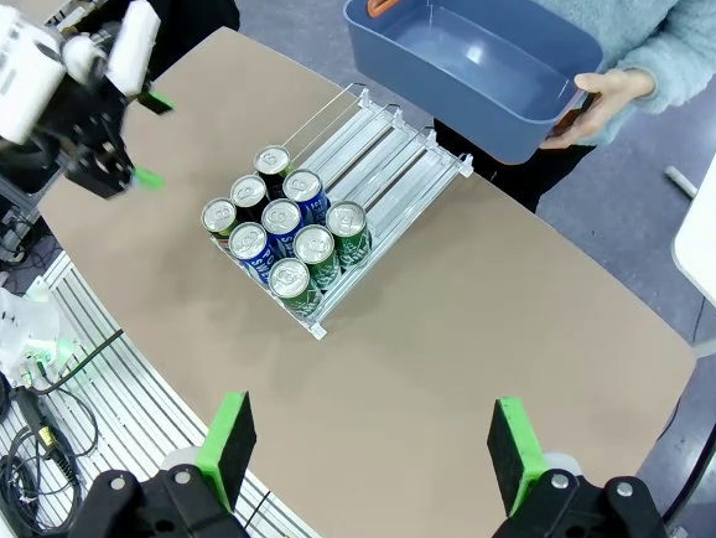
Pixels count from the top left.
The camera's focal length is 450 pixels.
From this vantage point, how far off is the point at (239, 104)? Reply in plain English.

The camera sees the point at (239, 104) at a depth of 81.8 cm.

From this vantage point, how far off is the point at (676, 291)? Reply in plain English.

The camera sees the point at (676, 291) at a depth of 150.2 cm.

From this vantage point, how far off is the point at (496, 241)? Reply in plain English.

The camera sees the point at (496, 241) at a depth of 68.2 cm.

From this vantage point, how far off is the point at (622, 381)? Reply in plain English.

The camera sees the point at (622, 381) at a depth of 59.4 cm.

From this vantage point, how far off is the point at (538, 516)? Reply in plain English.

The camera sees the point at (538, 516) at a depth of 8.0 cm.

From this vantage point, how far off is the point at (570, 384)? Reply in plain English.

The camera sees the point at (570, 384) at a depth of 60.0 cm.

